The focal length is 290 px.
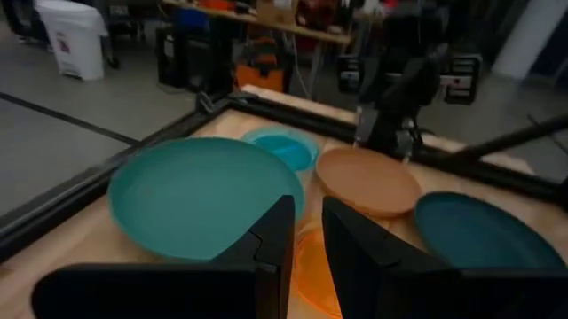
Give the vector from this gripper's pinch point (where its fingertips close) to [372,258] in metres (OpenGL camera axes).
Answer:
(0.009, -0.002, 0.047)

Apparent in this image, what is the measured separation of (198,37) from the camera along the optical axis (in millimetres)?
2651

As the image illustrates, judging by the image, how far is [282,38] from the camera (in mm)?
2743

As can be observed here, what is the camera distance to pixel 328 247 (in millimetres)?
94

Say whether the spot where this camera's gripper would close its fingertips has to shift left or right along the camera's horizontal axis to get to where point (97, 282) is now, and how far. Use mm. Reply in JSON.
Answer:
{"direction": "left", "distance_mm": 33}

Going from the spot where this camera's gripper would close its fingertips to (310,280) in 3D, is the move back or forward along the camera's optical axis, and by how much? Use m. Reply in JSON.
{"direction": "forward", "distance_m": 0.220}

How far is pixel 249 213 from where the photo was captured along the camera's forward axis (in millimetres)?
405

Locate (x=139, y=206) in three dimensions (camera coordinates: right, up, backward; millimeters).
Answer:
(-188, -56, -366)

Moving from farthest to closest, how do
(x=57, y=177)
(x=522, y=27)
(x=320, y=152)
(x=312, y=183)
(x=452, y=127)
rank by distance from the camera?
(x=522, y=27) > (x=452, y=127) > (x=57, y=177) > (x=320, y=152) > (x=312, y=183)

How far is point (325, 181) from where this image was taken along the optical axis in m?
0.492

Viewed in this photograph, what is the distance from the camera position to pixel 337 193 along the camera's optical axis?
0.455 meters

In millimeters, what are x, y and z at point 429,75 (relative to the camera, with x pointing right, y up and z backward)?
(173, 105, -343)

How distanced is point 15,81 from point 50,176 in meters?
1.551

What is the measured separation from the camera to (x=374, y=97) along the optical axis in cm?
37.3

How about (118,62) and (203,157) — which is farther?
(118,62)

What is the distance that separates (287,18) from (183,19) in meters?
1.159

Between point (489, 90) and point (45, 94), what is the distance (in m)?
5.033

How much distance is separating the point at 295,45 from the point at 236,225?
295.7 cm

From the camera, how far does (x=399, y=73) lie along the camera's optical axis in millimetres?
385

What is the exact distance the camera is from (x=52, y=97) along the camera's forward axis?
7.825ft

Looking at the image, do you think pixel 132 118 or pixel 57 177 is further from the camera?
pixel 132 118

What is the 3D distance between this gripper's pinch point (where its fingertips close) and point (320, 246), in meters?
0.283

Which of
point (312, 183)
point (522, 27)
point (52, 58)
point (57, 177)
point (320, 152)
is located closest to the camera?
point (312, 183)

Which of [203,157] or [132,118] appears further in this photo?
[132,118]

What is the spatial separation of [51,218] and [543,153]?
3.336m

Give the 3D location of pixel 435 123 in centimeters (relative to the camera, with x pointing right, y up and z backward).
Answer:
(140.2, 36.7, -269.1)

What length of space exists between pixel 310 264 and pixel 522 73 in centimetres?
499.6
